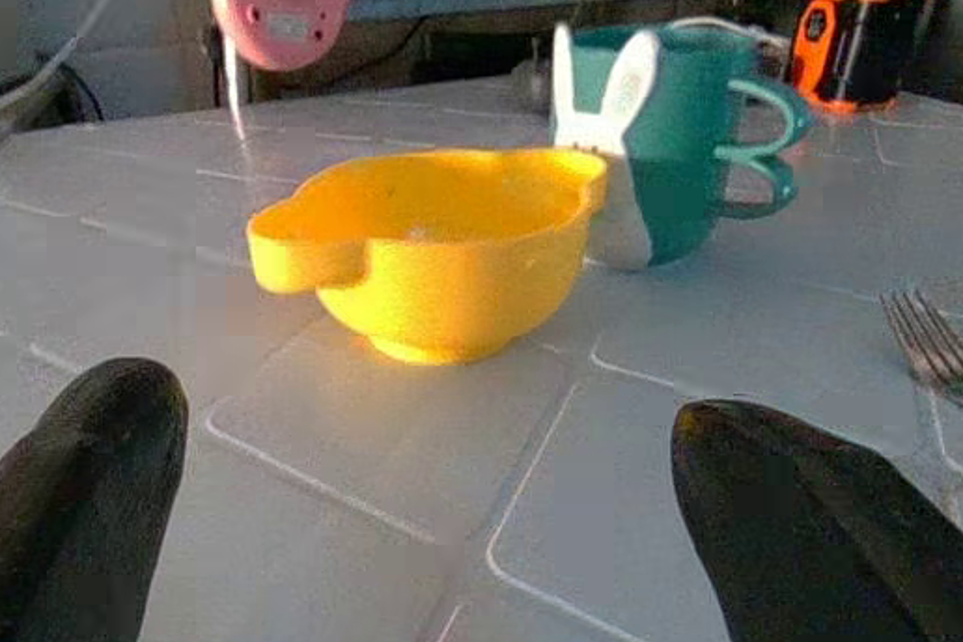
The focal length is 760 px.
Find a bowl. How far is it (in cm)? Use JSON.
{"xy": [428, 262], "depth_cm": 23.6}
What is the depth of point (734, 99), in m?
0.298
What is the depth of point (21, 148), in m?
0.650
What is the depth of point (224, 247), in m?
0.405
